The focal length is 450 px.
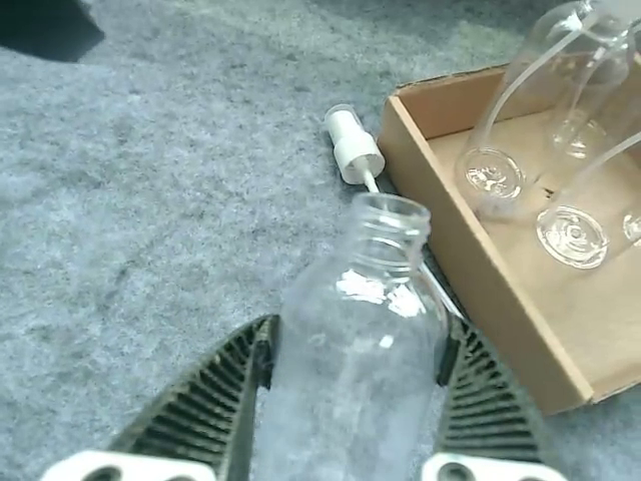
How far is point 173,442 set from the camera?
80 millimetres

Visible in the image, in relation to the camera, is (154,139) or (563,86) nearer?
(563,86)

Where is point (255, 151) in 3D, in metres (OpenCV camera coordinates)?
(-0.040, -0.047, 0.239)

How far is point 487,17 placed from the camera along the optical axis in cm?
32.1

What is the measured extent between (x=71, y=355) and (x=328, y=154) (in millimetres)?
151

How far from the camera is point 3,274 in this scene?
0.19 meters

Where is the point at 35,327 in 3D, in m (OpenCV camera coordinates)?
(-0.120, 0.035, 0.183)

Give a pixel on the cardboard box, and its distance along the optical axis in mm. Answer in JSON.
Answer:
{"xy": [471, 261], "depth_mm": 187}

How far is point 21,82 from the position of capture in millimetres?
244

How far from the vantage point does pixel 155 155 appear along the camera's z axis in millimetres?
230

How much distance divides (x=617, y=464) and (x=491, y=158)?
0.508 ft

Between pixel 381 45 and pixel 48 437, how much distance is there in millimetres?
272

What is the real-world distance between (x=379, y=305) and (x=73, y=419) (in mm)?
132

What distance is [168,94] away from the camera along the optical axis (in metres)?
0.25

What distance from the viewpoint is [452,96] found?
0.23 meters

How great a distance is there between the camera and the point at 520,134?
264mm

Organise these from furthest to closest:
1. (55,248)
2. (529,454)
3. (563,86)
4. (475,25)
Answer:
(475,25), (55,248), (563,86), (529,454)

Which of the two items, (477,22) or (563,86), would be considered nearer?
(563,86)
